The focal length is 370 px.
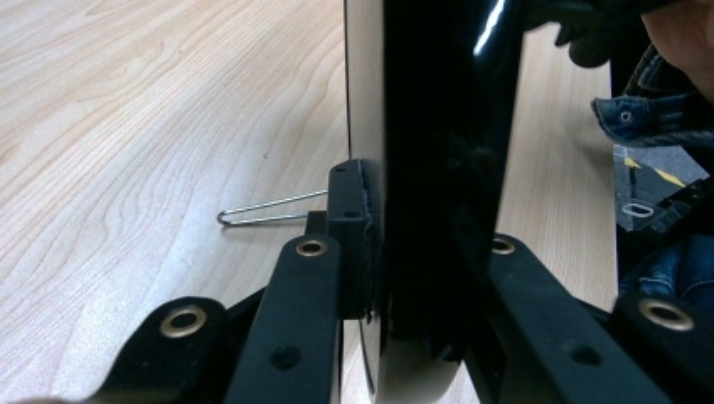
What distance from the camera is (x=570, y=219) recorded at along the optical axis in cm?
25.1

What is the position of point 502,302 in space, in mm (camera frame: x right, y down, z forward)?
(26, 18, 64)

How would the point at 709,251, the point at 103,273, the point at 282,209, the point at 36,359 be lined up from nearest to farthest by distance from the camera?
1. the point at 36,359
2. the point at 103,273
3. the point at 282,209
4. the point at 709,251

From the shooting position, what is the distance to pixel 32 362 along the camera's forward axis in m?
0.150

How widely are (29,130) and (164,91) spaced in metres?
0.076

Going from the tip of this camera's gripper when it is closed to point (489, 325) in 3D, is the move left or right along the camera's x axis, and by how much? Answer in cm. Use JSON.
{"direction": "right", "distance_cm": 2.0}

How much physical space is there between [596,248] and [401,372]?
225mm

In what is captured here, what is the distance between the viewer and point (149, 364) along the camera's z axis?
5.4 centimetres

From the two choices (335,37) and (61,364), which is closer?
(61,364)

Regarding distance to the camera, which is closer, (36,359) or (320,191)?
(36,359)

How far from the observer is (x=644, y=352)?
0.058 meters

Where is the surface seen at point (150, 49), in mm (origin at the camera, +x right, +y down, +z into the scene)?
(-150, -111, 264)

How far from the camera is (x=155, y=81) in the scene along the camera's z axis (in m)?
0.247

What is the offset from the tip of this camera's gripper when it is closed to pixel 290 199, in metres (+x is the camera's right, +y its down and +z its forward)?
(-0.044, 0.003, 0.109)

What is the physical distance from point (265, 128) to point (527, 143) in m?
0.200

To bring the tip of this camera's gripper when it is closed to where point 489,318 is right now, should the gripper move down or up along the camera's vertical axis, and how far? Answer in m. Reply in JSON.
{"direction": "down", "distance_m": 0.026}

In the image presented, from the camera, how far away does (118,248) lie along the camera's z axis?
18.2 centimetres

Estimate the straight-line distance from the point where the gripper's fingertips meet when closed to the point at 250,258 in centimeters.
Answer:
11.0

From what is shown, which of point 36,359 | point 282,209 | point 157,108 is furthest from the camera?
point 157,108

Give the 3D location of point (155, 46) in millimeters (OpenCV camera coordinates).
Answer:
(-148, -115, 266)

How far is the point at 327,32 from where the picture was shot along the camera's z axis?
316 mm

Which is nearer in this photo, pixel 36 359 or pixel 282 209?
pixel 36 359

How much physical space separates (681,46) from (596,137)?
0.139m

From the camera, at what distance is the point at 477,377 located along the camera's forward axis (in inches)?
2.83

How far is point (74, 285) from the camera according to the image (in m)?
0.169

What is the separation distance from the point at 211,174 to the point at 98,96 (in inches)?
3.74

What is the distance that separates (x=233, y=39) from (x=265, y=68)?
4.0cm
